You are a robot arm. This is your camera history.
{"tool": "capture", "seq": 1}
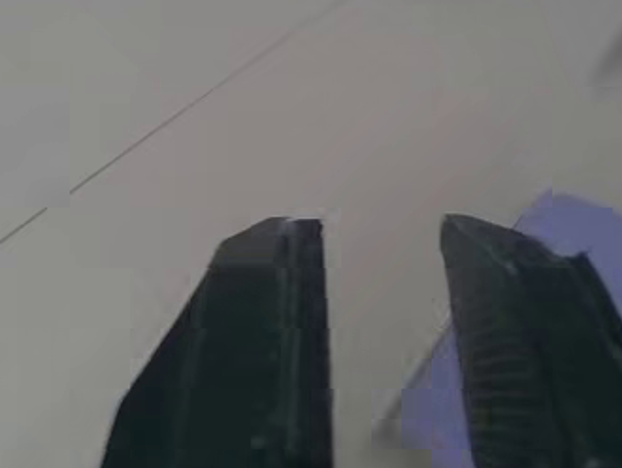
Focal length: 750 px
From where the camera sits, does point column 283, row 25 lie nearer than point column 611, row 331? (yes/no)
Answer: no
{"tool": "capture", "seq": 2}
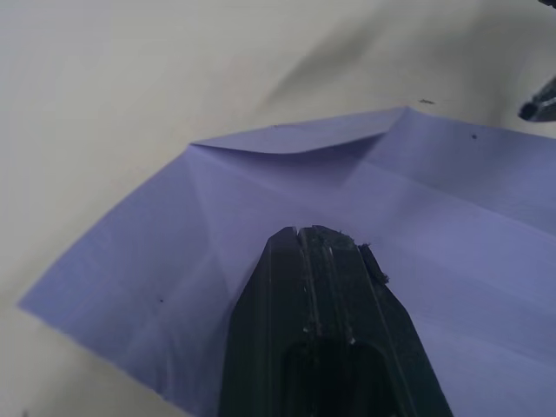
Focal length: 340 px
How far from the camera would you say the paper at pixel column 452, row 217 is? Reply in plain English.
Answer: From the viewpoint of this photo, the paper at pixel column 452, row 217 is 11.3 cm away.
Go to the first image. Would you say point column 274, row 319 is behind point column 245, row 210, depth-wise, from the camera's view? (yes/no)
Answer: no
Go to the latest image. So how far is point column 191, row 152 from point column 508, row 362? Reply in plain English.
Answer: Taking depth into account, point column 191, row 152 and point column 508, row 362 are 10.8 cm apart.
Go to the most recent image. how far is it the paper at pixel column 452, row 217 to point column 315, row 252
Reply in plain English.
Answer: In the real scene, the paper at pixel column 452, row 217 and point column 315, row 252 are separated by 6.5 cm, point to point.
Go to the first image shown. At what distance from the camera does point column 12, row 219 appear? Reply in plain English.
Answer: The photo places point column 12, row 219 at a depth of 27.9 cm.
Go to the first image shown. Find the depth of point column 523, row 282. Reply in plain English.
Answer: Measured from the camera, point column 523, row 282 is 7.5 cm away.
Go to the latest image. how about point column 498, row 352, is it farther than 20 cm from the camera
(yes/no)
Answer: no
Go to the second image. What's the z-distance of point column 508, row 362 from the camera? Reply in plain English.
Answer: The distance between the camera and point column 508, row 362 comes out to 8.7 cm.
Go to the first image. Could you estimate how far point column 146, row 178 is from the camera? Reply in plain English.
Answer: Point column 146, row 178 appears at a camera distance of 29.7 cm.
